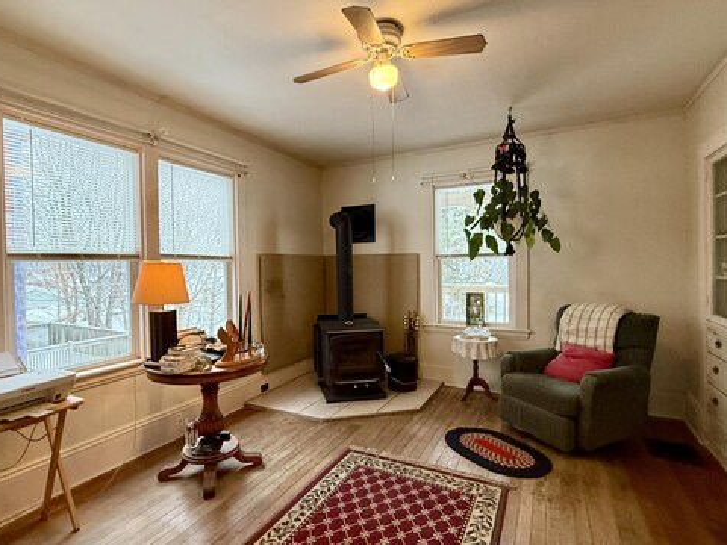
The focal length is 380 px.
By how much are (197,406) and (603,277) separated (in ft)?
12.5

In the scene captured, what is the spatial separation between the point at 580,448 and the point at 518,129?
9.25ft

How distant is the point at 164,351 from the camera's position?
7.76 feet

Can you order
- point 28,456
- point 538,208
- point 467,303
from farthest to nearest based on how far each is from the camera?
point 467,303 → point 538,208 → point 28,456

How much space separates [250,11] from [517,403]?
3.10m

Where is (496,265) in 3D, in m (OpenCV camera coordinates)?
(1.38, -0.07, 4.07)

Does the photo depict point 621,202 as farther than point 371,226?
No

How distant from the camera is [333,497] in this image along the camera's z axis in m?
2.17

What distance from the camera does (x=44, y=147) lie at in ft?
7.15

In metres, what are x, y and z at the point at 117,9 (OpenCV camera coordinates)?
(-1.23, -1.31, 1.81)

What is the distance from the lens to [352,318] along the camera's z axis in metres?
4.08

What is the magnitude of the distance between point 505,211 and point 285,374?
282cm

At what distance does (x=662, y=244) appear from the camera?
136 inches

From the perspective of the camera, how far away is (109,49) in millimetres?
2152

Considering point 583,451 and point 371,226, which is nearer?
point 583,451

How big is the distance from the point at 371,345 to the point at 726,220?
9.41 feet

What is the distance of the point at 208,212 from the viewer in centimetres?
334

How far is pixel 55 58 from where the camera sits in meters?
2.18

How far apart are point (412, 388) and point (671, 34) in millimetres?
3319

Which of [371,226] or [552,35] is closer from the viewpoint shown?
[552,35]

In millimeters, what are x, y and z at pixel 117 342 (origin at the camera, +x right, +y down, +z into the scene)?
(-1748, 499, 2582)

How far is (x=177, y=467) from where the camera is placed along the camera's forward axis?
2372 mm

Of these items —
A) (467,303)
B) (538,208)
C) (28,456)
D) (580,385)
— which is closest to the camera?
(28,456)
